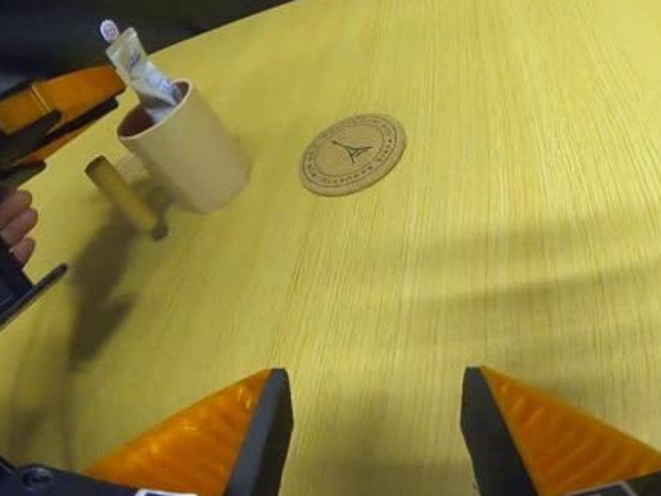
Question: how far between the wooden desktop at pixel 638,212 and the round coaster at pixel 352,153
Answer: 0.220 meters

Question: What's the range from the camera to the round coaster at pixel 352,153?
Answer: 0.376 meters

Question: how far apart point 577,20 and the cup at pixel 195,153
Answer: 0.361 meters

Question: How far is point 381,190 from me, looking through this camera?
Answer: 0.336 meters

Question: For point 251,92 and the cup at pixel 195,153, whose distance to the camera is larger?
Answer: Point 251,92

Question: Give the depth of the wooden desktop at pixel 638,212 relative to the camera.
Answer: 0.232 meters

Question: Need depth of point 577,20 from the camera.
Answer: 0.351 meters

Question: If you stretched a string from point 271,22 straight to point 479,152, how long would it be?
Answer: 0.462 meters

